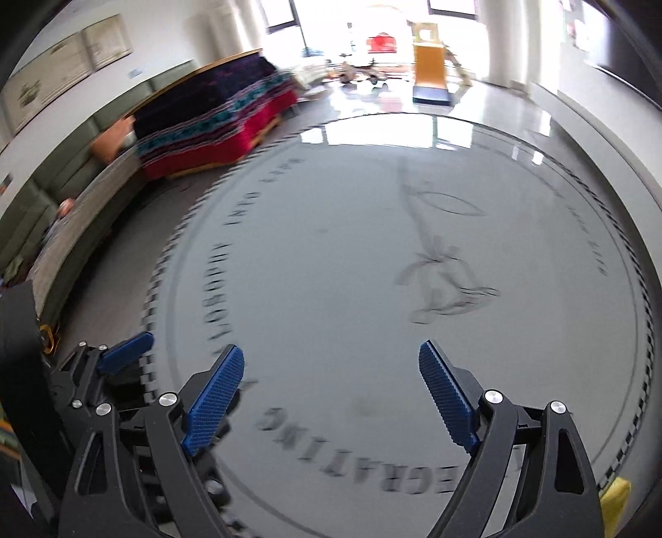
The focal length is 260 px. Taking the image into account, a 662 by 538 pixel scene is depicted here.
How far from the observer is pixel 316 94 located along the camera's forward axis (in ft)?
6.98

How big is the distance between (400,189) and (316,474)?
330 mm

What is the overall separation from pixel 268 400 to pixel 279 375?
0.98 inches

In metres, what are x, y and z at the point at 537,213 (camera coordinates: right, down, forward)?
(0.279, -0.087, 0.251)

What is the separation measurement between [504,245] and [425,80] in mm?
2419

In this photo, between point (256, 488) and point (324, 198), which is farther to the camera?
point (324, 198)

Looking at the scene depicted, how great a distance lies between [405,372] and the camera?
18.8 centimetres

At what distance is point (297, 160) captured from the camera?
1.349ft

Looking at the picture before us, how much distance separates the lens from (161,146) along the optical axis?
117.8cm

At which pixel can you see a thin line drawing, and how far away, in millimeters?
(442, 281), 226 millimeters

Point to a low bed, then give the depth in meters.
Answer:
(215, 120), 1.022 meters

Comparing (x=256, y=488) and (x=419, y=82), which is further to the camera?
(x=419, y=82)

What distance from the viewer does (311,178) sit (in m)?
0.37

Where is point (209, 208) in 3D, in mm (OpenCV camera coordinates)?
(-204, -116, 381)

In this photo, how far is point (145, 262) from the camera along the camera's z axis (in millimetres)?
1042

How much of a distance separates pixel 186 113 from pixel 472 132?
1369mm

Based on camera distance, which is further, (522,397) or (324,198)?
(324,198)

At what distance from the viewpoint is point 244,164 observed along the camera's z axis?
1.478 feet

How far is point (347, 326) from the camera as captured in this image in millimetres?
221

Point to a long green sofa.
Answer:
(37, 215)
